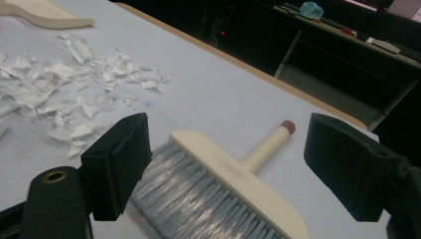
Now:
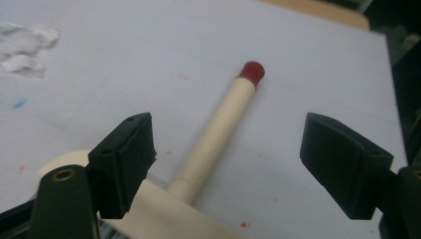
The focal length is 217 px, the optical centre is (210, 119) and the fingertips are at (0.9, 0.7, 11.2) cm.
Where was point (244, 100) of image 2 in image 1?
[283, 139]
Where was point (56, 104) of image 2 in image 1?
[168, 110]
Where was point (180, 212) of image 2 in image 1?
[247, 174]
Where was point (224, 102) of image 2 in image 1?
[270, 136]
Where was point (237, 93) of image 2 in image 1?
[279, 133]
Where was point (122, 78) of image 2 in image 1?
[206, 109]
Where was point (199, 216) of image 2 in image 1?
[258, 180]
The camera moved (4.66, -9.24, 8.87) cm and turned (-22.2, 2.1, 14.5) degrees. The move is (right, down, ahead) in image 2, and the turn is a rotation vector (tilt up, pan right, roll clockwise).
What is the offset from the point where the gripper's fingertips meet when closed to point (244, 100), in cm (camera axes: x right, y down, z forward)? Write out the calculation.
In image 1: (283, 139)
Lens distortion: small
Without the rotation = (283, 139) rotated by (22.2, -2.1, -14.5) degrees = (270, 35)
Parallax in y = 35 - 100 = -65 px
Pixels from centre = 35 - 119 = -84 px
Depth = (focal length * move down - pixels from centre * move ahead) / parallax = (217 * (-9.24) - (-84) * 8.87) / (-65) = (-2005.08 - (-745.08)) / (-65) = -1260 / (-65) = 19.4 cm
Right of the camera = (x - centre x) * depth / focal length = (244 - 210) * 19.4 / 217 = 3.0 cm
Down from the camera = (y - centre y) * depth / focal length = (100 - 119) * 19.4 / 217 = -1.7 cm
From the fingertips = (right, down, depth) - fingertips = (3.0, -1.7, 19.4) - (0.9, 0.7, 11.2) = (2.1, -2.4, 8.2) cm
Between the fingers? no
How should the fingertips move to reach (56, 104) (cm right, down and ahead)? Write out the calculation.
In image 1: (168, 110)
Lens distortion: small
Without the rotation = (168, 110) rotated by (22.2, -2.1, -14.5) degrees = (143, 34)
Parallax in x = 143 - 56 = 87 px
Pixels from centre = 143 - 210 = -67 px
Depth = (focal length * move right - pixels from centre * move ahead) / parallax = (217 * 4.66 - (-67) * 8.87) / 87 = (1011.22 - (-594.29)) / 87 = 1605.51 / 87 = 18.5 cm
Right of the camera = (x - centre x) * depth / focal length = (56 - 210) * 18.5 / 217 = -13.1 cm
Down from the camera = (y - centre y) * depth / focal length = (104 - 119) * 18.5 / 217 = -1.3 cm
From the fingertips = (right, down, depth) - fingertips = (-13.1, -1.3, 18.5) - (0.9, 0.7, 11.2) = (-14.0, -2.0, 7.3) cm
Between the fingers? no
